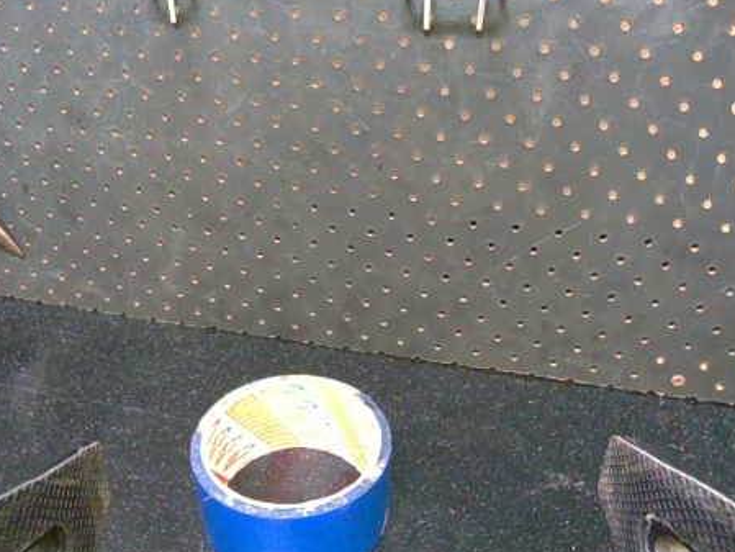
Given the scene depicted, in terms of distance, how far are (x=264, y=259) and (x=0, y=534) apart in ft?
1.027

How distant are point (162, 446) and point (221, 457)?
64mm

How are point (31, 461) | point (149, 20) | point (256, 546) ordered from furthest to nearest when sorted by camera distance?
1. point (149, 20)
2. point (31, 461)
3. point (256, 546)

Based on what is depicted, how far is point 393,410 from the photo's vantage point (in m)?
0.336

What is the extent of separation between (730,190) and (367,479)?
0.250 m

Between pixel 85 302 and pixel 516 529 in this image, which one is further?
pixel 85 302

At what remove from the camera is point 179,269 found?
0.393 m

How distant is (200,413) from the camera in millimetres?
328

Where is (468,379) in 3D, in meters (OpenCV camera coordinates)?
(0.068, 0.070, 0.363)

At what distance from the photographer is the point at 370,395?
34.6cm

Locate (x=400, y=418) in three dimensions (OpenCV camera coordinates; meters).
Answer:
(0.020, 0.088, 0.329)

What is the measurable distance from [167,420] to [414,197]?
204 mm

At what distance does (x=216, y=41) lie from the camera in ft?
1.063

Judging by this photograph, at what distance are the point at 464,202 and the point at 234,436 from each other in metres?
0.189

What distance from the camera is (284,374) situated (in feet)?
1.194

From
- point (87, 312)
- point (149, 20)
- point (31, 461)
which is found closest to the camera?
point (31, 461)

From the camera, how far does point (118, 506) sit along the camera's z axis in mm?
268

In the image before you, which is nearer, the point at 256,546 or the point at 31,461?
the point at 256,546

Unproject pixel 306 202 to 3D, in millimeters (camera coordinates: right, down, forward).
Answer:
(-40, -48, 352)

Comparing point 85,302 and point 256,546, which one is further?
point 85,302

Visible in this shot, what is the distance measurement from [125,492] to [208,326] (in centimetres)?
15.1

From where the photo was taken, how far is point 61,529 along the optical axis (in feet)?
0.264

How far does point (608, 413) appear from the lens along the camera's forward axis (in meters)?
0.337
